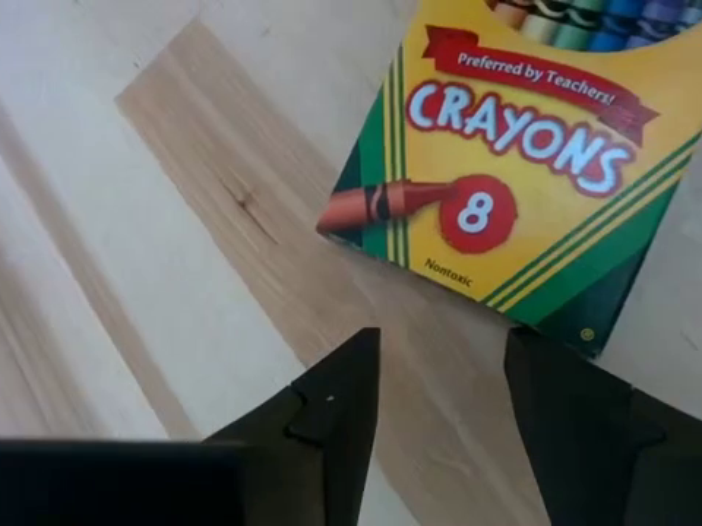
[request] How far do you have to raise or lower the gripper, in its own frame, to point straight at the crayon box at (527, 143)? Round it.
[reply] The up/down offset of the crayon box at (527, 143) from the tool axis, in the gripper's own frame, is 0.04 m up.
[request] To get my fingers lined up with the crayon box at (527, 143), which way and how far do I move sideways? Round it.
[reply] The sideways correction needed to align the end effector with the crayon box at (527, 143) is 0.02 m right.
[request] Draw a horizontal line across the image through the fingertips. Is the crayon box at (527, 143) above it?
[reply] Yes.
